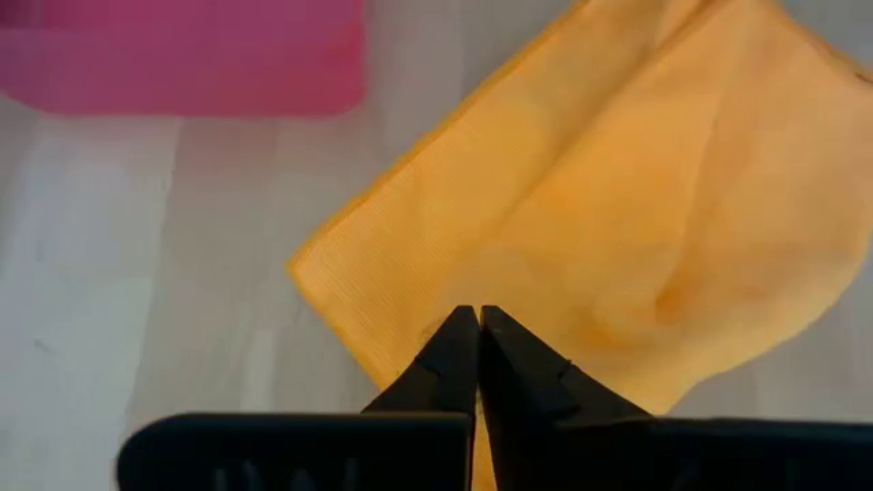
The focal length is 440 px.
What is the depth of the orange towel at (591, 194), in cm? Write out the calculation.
Actual size ≈ 18.0 cm
Edge pixels: (492, 78), (736, 364)
Size in pixels = √((736 − 492)² + (364 − 78)²) = 376 px
Distance = focal length × actual size / size in pixels = 440 × 18.0 / 376 = 21.1 cm
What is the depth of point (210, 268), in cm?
20.4
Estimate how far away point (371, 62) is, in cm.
23.5
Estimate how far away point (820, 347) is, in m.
0.21
